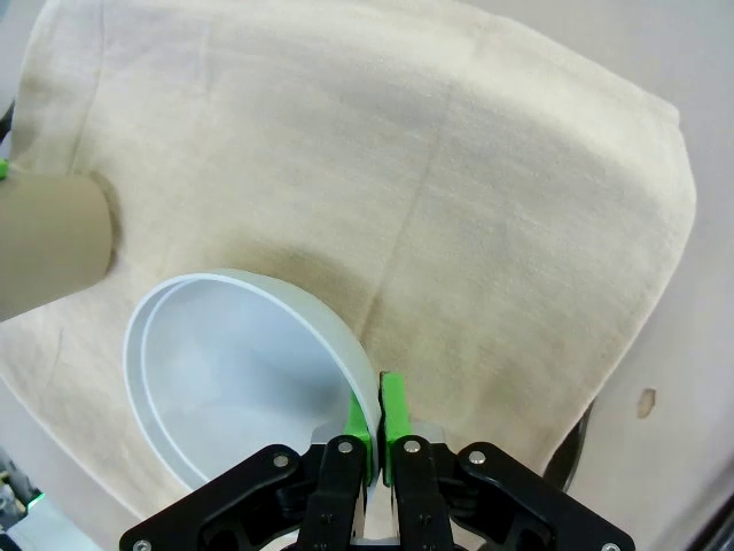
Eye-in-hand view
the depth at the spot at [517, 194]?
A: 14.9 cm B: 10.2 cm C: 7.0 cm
A: 14.9 cm
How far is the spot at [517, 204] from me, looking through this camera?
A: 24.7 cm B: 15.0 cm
B: 15.0 cm
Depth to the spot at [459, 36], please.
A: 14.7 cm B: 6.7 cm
A: 14.7 cm
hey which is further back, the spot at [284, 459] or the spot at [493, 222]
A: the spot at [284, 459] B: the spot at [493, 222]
B: the spot at [493, 222]
